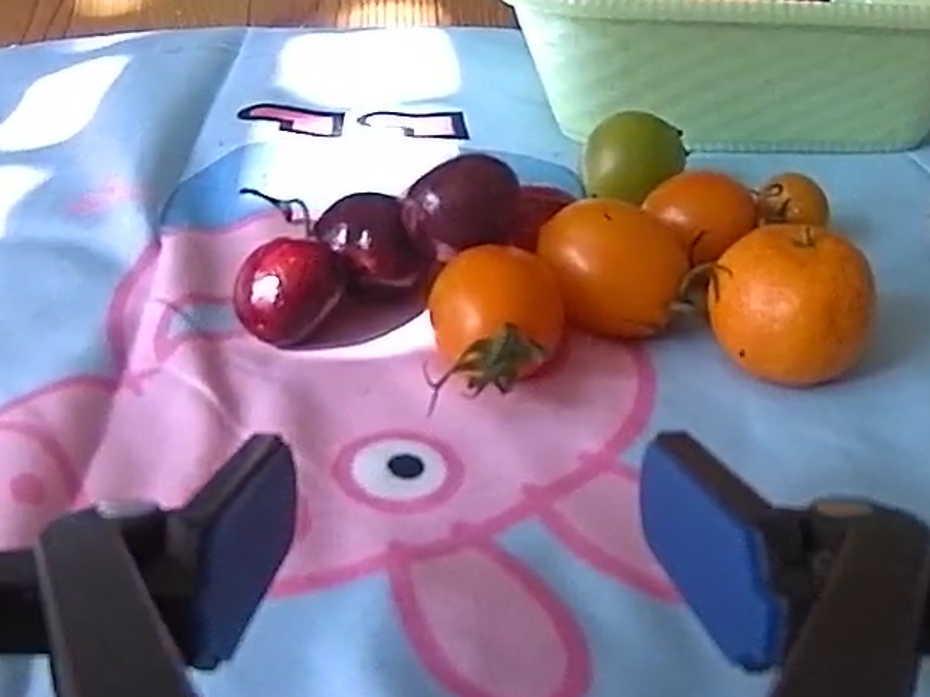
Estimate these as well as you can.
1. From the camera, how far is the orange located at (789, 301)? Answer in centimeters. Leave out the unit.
22
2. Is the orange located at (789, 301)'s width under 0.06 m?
Yes
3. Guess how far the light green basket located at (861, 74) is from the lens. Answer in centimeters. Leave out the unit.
33
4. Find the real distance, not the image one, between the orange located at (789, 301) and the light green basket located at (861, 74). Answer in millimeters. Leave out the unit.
139
